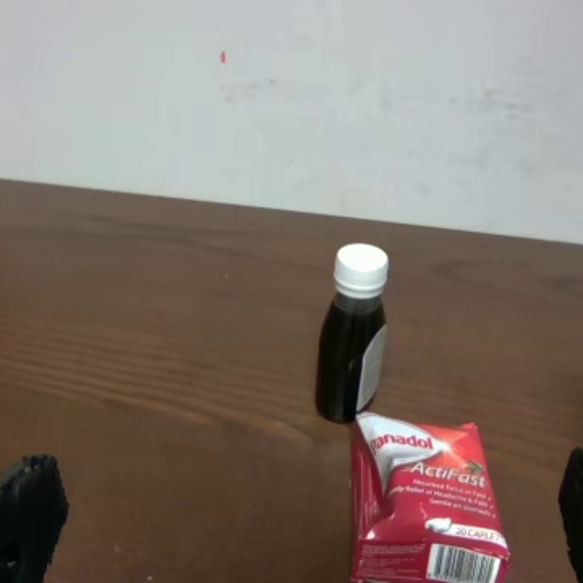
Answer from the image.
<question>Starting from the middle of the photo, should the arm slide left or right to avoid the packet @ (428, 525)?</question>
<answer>Left</answer>
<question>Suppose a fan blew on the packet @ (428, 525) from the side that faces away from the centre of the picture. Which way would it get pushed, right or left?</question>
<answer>Left</answer>
